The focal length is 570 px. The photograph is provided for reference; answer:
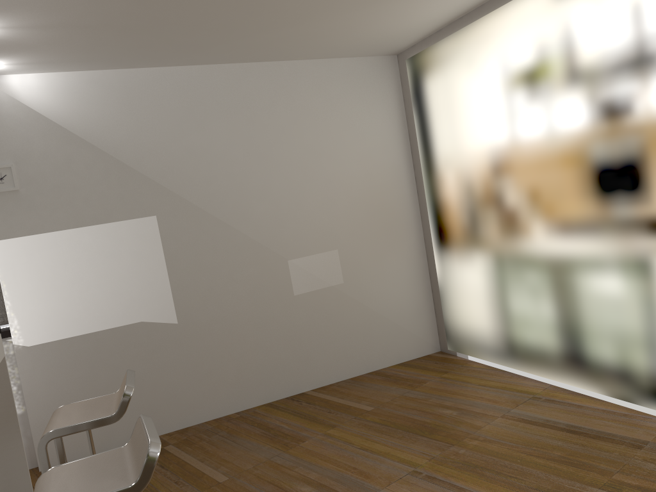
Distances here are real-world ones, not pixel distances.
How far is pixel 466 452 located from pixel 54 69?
3.68m

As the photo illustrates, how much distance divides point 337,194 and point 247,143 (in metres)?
0.89

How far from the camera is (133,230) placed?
4231 mm

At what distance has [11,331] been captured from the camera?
3916 mm

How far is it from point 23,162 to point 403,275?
3169 millimetres

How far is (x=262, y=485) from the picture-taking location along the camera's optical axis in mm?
3270

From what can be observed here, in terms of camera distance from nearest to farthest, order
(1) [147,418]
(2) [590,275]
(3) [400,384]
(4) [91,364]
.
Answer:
(1) [147,418]
(2) [590,275]
(4) [91,364]
(3) [400,384]

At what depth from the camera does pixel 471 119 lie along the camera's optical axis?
4327mm

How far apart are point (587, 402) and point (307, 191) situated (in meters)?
2.61

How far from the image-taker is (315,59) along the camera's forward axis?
4.81 m

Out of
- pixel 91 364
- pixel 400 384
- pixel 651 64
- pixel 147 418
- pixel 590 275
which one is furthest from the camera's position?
pixel 400 384

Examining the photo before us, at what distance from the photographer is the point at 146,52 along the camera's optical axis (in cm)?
389

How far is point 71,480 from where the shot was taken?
1.96 m

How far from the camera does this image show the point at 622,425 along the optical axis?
330 centimetres

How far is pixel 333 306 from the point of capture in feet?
16.0

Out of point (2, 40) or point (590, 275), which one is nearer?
point (2, 40)

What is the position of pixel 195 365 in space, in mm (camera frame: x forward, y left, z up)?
(4421, 1029, -930)

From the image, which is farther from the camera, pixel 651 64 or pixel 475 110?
pixel 475 110

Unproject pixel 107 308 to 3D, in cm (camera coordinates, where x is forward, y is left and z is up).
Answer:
(416, 162, -46)

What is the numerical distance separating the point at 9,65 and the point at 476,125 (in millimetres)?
3265

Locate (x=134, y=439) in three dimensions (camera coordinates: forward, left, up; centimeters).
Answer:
(212, 72, -72)

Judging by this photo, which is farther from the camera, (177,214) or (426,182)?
(426,182)

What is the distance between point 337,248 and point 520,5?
7.57 ft
